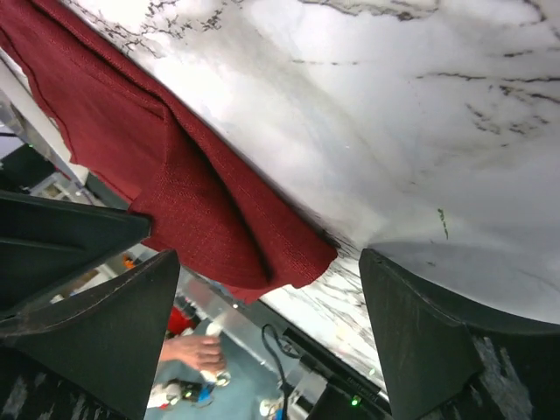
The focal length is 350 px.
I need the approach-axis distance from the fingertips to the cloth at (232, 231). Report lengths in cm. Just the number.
3.2
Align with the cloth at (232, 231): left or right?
left
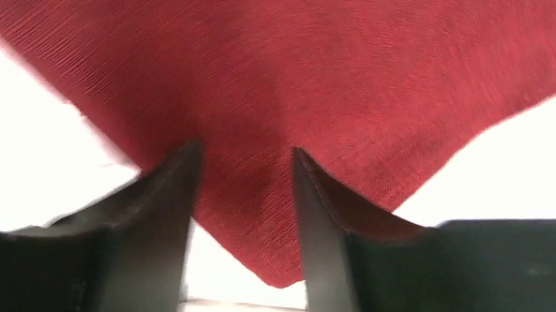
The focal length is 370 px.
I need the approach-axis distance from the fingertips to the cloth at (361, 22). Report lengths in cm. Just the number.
3.5
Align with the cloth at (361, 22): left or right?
right
